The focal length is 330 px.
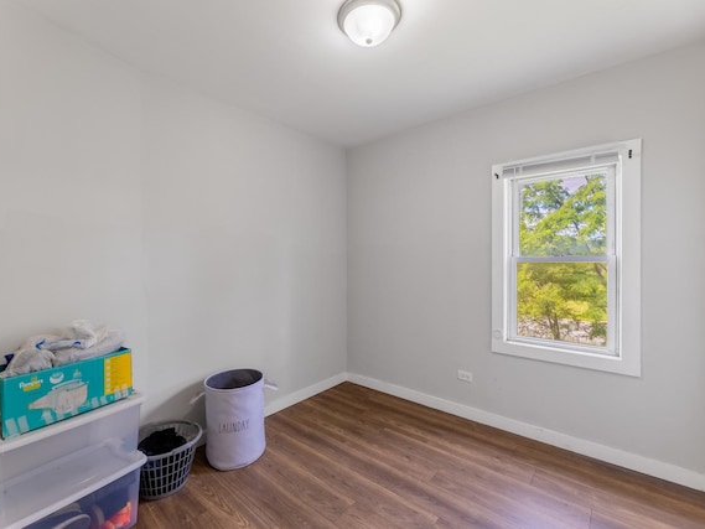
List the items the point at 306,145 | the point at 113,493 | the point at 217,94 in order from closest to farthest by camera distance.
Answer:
the point at 113,493, the point at 217,94, the point at 306,145

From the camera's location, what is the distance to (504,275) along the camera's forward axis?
2531 mm

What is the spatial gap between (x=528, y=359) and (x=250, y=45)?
2.68 m

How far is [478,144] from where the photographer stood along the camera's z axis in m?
2.61

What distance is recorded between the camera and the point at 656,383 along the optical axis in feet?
6.56

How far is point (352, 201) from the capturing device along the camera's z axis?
134 inches

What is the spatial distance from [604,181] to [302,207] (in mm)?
2201

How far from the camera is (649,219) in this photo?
201cm

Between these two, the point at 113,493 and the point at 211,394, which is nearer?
the point at 113,493

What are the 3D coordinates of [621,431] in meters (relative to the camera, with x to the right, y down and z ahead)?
(1.62, 1.01, 2.10)

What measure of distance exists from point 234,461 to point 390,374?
158 cm

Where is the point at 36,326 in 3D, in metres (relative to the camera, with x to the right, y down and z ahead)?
(-1.53, 0.30, 1.55)

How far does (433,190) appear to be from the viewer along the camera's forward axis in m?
2.86

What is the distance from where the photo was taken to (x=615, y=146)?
208 centimetres

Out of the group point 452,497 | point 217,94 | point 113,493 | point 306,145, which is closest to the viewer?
point 113,493

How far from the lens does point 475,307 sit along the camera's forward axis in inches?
105

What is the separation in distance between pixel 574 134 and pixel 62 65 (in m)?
2.97

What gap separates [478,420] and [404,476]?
0.94m

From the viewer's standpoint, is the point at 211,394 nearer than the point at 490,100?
Yes

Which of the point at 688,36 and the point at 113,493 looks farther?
the point at 688,36

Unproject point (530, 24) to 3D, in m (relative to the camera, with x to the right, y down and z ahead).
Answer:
(0.89, -1.21, 1.73)

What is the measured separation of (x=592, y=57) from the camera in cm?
200

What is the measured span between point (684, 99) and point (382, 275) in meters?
2.24
